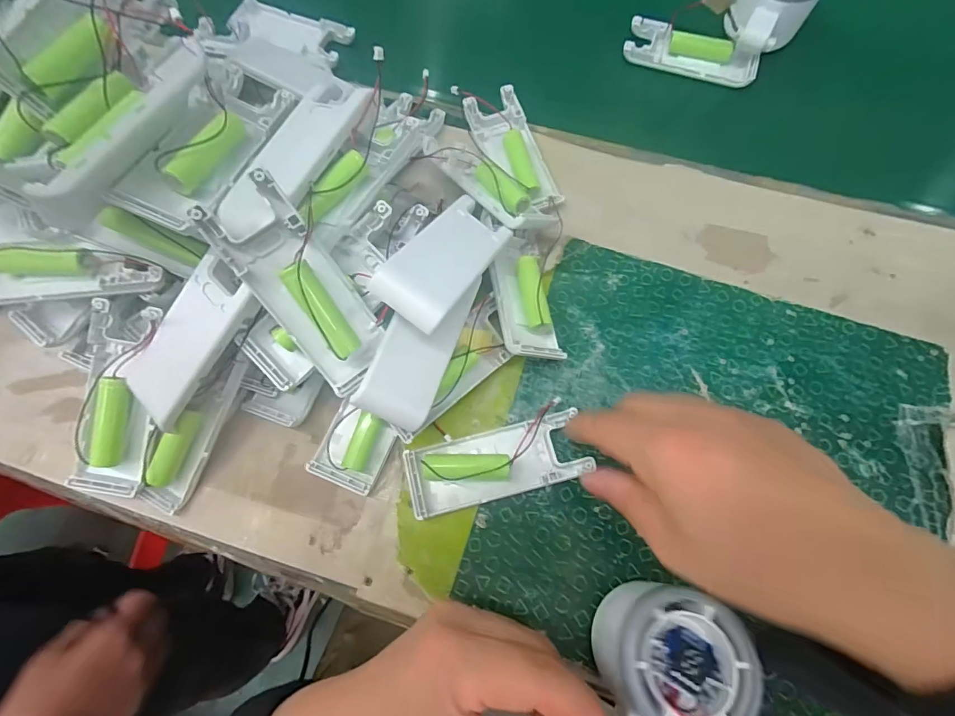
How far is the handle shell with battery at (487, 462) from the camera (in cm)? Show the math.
Endpoints: (412, 507), (594, 459)
True size ~ 10.9 cm
Apparent size = sqrt((594 - 412)**2 + (507 - 459)**2) = 188 px
Focal length ~ 440 px
Distance from the camera = focal length * true size / apparent size = 440 * 10.9 / 188 = 25.5 cm
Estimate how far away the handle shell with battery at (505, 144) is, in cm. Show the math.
Endpoints: (500, 87), (554, 207)
True size ~ 9.4 cm
Apparent size = sqrt((554 - 500)**2 + (207 - 87)**2) = 132 px
Distance from the camera = focal length * true size / apparent size = 440 * 9.4 / 132 = 31.3 cm
